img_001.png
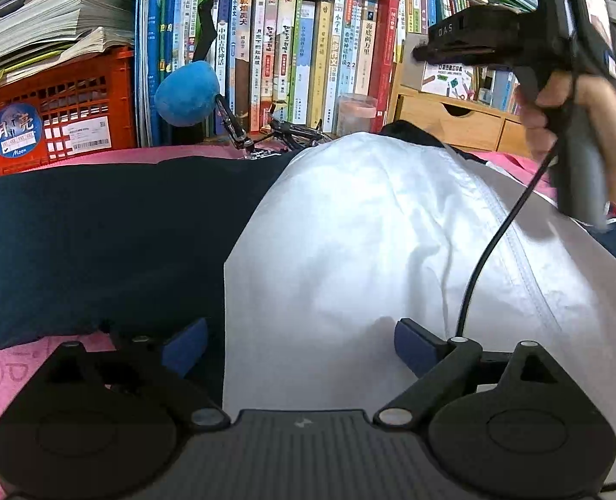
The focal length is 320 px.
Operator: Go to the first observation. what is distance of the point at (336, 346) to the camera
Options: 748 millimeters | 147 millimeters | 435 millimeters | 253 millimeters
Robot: 147 millimeters
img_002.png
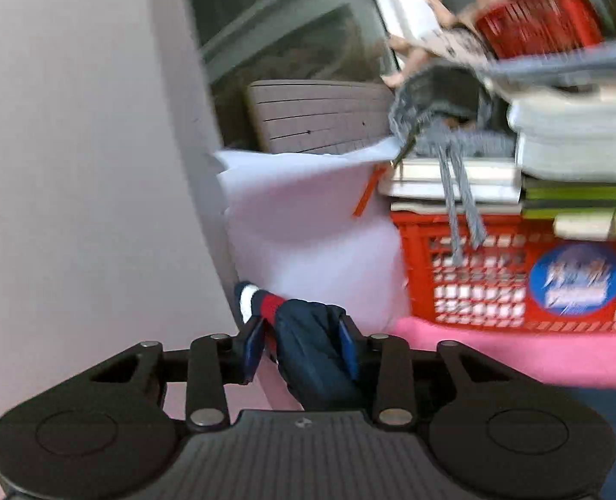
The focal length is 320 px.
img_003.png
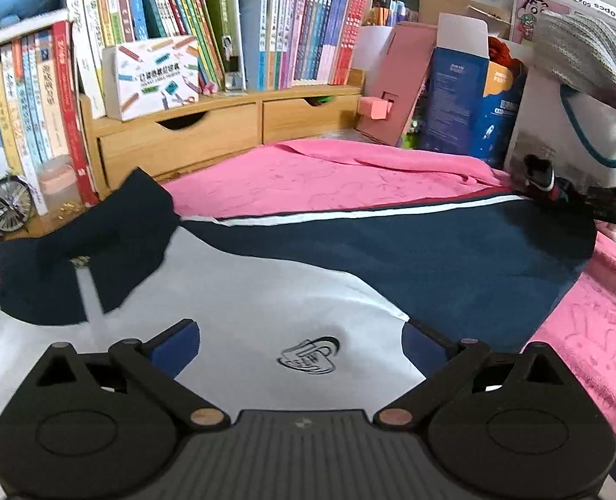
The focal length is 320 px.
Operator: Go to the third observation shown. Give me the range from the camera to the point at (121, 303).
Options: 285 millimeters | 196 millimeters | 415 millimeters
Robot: 196 millimeters
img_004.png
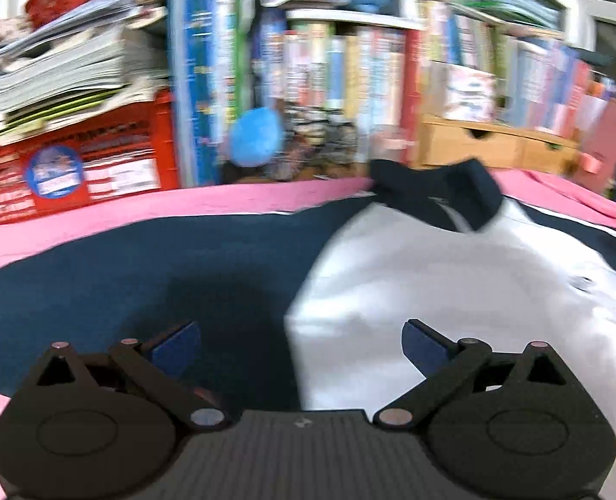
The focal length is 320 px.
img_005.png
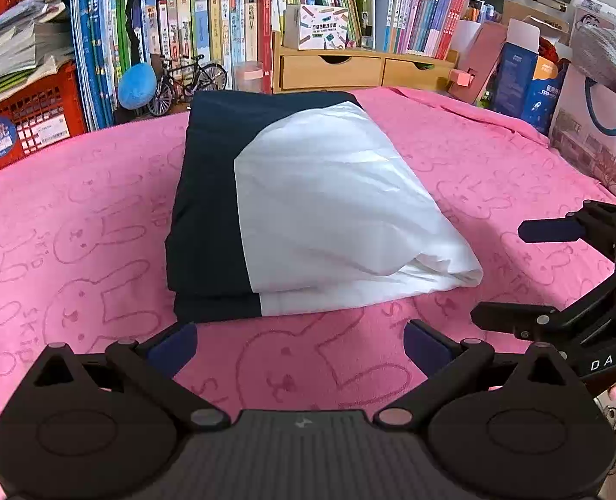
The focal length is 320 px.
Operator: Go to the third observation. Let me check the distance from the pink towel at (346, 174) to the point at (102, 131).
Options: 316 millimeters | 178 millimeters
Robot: 316 millimeters
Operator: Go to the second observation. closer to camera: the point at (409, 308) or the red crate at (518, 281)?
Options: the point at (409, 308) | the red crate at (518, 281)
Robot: the red crate at (518, 281)
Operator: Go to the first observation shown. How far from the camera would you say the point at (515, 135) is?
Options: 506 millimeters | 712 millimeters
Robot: 506 millimeters
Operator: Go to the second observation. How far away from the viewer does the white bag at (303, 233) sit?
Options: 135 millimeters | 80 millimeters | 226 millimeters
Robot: 226 millimeters
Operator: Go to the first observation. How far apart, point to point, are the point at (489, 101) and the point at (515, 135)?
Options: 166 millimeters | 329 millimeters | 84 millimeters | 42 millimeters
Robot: 84 millimeters
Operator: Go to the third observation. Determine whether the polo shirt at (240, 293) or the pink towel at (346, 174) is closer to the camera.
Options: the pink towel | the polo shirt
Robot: the polo shirt
